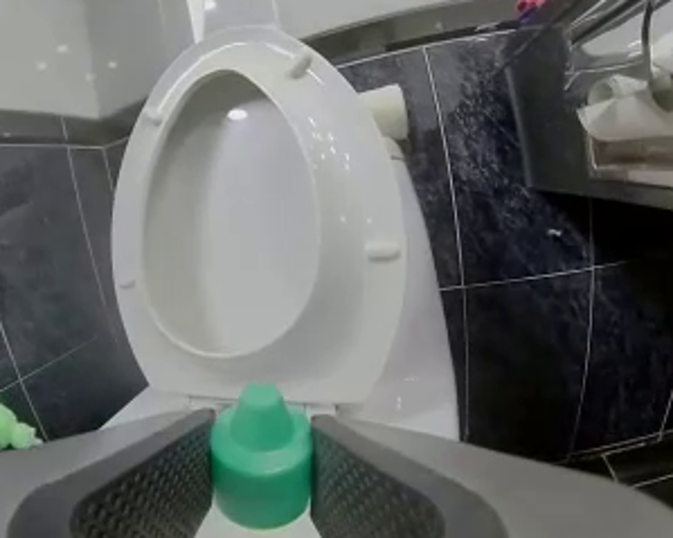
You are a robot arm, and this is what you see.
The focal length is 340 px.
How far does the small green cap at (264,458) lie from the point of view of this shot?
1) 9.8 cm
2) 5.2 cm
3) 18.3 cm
1)

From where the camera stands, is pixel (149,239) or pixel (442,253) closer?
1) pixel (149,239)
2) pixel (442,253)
1)

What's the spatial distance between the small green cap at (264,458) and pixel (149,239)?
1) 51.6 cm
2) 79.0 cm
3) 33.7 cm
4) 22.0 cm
3)

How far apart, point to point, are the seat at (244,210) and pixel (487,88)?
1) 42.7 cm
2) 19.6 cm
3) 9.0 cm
1)

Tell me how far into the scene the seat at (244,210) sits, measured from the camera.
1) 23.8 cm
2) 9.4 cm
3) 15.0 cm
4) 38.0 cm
4)

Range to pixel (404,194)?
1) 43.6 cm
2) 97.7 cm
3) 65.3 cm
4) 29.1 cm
1)

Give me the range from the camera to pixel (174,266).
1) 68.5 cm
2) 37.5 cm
2)

